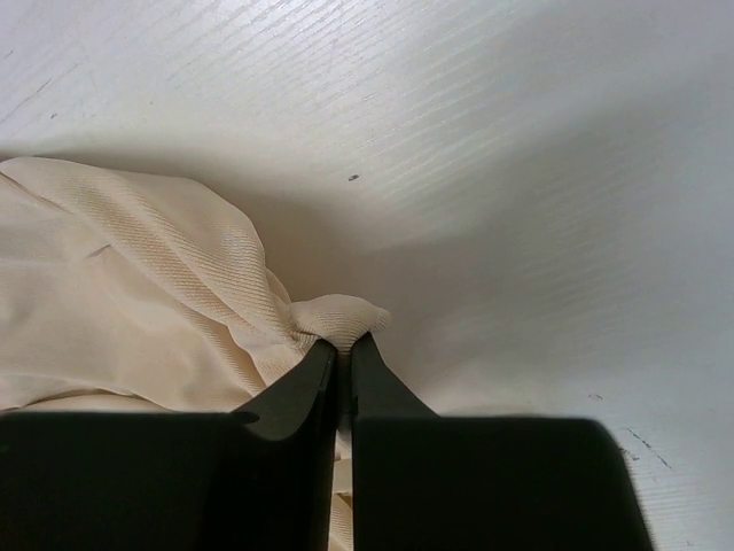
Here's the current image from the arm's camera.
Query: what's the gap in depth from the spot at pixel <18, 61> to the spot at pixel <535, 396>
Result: roughly 39mm
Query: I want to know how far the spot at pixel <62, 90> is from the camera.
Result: roughly 164mm
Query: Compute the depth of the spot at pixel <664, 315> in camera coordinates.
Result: roughly 165mm
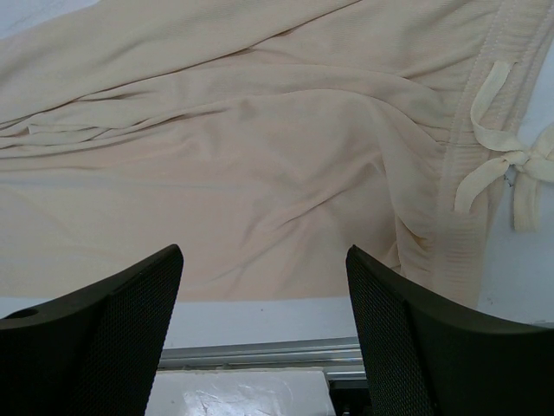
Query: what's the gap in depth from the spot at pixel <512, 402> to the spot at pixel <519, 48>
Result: roughly 171mm
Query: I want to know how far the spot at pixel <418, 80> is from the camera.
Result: roughly 243mm
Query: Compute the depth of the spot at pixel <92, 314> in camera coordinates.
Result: roughly 77mm
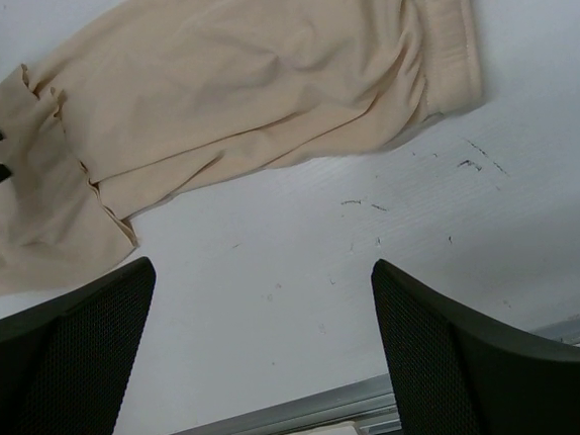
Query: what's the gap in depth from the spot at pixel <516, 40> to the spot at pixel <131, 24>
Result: roughly 95mm
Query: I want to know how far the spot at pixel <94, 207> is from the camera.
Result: roughly 393mm
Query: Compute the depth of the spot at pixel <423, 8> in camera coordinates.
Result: roughly 232mm
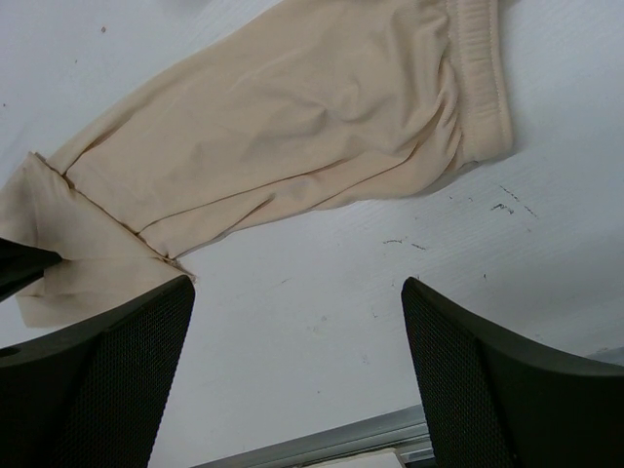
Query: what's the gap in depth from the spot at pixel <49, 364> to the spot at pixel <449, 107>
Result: roughly 175mm
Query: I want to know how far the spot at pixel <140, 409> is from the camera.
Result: roughly 104mm
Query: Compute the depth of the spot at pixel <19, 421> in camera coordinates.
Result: roughly 61mm
